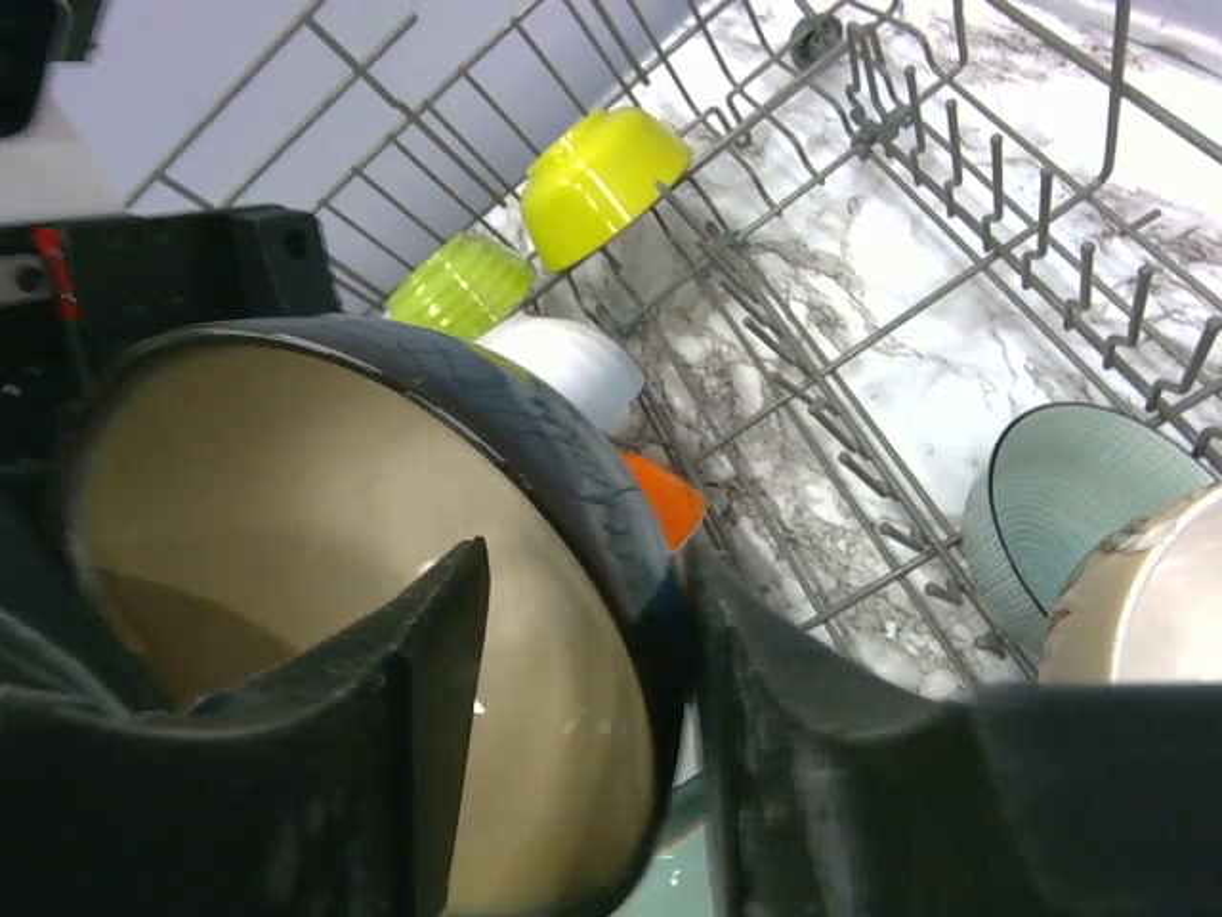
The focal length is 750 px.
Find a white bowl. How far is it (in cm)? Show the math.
Pixel: (575, 358)
Edges: (513, 319), (631, 401)
Span in the image = sqrt((631 - 513)^2 + (401 - 319)^2) = 144 px
Actual span ≈ 7.2 cm
Distance = focal length * actual span / span in the image = 750 * 7.2 / 144 = 37.5 cm
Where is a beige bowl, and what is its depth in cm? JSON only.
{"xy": [1152, 631], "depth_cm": 22.2}
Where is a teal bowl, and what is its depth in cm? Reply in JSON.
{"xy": [1075, 472], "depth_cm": 30.2}
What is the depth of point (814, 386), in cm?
42.8
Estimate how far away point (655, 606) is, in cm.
11.9
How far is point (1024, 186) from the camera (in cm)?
41.1
